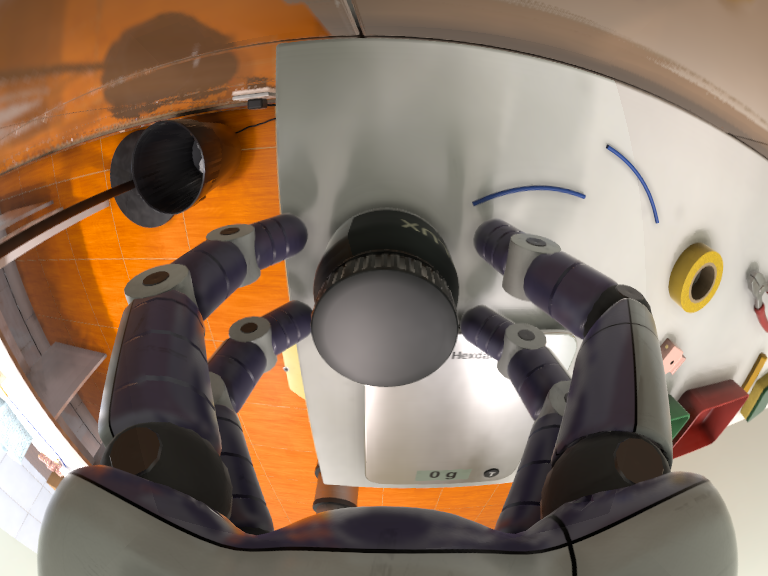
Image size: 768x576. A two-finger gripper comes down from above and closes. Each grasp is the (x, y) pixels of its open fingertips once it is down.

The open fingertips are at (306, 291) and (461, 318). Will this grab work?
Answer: Yes

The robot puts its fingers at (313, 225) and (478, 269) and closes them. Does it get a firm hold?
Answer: No

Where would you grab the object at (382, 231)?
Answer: [[304, 290], [470, 297]]

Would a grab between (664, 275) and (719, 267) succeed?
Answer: Yes

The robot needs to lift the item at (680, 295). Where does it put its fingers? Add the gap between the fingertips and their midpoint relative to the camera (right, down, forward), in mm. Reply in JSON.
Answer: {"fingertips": [[670, 312], [713, 236]], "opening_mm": 84, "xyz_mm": [280, -12, 210]}

